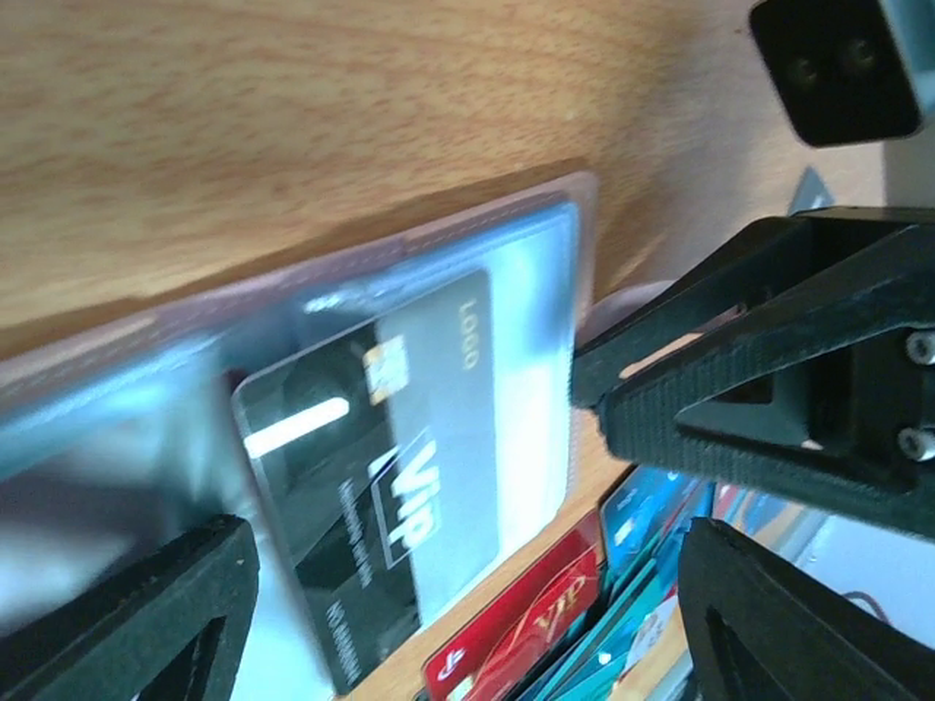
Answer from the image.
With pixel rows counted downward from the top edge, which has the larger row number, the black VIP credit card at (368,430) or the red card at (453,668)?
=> the red card
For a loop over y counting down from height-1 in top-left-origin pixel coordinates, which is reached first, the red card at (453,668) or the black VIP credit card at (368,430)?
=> the red card
